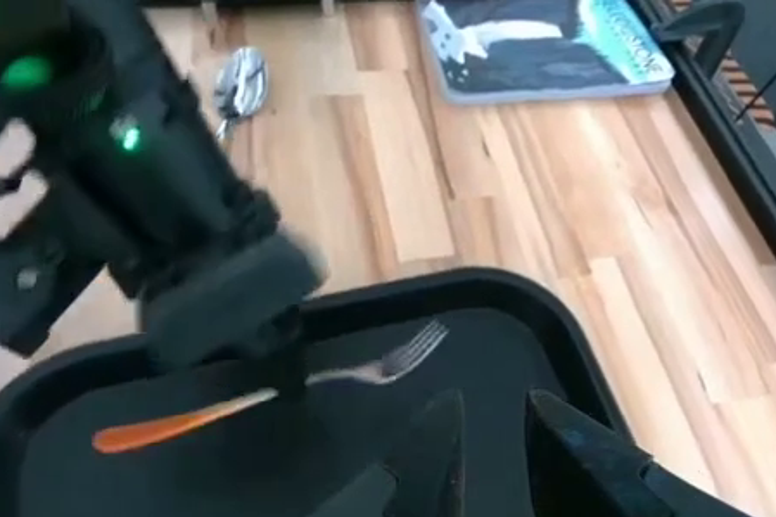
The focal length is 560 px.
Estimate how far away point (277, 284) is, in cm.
17.2
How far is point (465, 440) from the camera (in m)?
0.339
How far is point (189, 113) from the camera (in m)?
0.211
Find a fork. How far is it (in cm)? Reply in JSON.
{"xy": [422, 346], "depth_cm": 36.6}
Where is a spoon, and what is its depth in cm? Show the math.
Position in the image: (241, 78)
Endpoints: (213, 93), (265, 93)
Size in the image = 265 - 213 = 52 px
True size: about 4.1 cm
Distance = focal length * true size / size in the image = 560 * 4.1 / 52 = 44.2 cm
